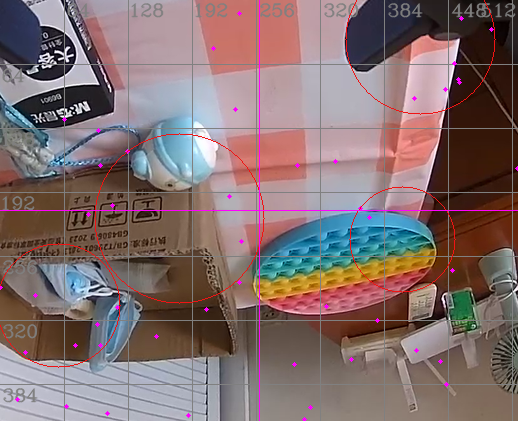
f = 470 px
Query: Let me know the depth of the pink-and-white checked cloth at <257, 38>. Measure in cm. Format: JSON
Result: {"answer_cm": 26.3}
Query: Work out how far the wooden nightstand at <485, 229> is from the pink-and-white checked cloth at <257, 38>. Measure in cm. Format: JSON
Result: {"answer_cm": 46.1}
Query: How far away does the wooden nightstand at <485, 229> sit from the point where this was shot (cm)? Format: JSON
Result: {"answer_cm": 58.4}
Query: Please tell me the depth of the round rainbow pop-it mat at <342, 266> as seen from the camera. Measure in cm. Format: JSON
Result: {"answer_cm": 47.3}
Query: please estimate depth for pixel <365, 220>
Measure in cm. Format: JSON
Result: {"answer_cm": 41.5}
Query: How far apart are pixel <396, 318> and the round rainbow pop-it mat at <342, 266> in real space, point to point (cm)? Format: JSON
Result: {"answer_cm": 39.7}
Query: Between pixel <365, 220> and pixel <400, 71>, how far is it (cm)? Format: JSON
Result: {"answer_cm": 16.0}
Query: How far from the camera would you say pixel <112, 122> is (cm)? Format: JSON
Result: {"answer_cm": 30.5}
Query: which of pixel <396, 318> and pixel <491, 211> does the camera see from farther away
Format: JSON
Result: {"answer": "pixel <396, 318>"}
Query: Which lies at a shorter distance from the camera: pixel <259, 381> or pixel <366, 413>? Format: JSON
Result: {"answer": "pixel <366, 413>"}
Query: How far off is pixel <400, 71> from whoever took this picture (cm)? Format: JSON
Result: {"answer_cm": 28.7}
